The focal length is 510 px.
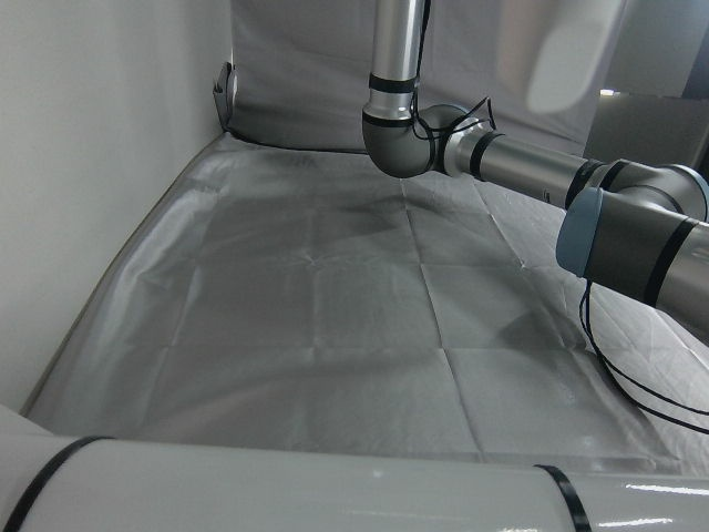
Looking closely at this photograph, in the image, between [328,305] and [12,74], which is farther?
[328,305]

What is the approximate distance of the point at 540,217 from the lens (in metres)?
1.058

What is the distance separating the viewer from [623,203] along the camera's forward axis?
0.640m

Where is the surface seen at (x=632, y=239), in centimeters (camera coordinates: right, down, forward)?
(33.0, -3.1, 61.2)

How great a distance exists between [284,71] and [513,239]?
73.0 centimetres

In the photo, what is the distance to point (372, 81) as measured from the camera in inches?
33.61

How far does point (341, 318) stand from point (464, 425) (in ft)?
0.745

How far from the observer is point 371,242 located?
0.914 m

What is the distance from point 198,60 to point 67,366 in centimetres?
69.9

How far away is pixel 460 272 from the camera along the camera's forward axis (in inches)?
33.70

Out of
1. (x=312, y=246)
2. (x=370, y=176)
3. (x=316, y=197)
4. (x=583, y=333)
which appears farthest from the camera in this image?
(x=370, y=176)

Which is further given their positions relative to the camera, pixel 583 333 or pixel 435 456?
pixel 583 333

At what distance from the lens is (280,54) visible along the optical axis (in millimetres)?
1278

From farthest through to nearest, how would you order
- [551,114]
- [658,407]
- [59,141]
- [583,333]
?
[551,114], [583,333], [658,407], [59,141]

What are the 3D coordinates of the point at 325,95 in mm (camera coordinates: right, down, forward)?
(-81, -436, 1316)

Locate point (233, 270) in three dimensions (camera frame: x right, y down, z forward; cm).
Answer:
(-19.0, 0.8, 78.9)

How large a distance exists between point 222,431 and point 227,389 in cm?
5.9

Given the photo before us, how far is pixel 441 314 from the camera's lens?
754 millimetres

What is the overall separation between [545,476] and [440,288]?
22.36 inches

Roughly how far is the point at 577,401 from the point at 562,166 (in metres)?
0.385

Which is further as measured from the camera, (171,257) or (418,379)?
(171,257)

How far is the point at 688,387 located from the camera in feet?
2.194

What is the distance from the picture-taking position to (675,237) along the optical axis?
587 mm
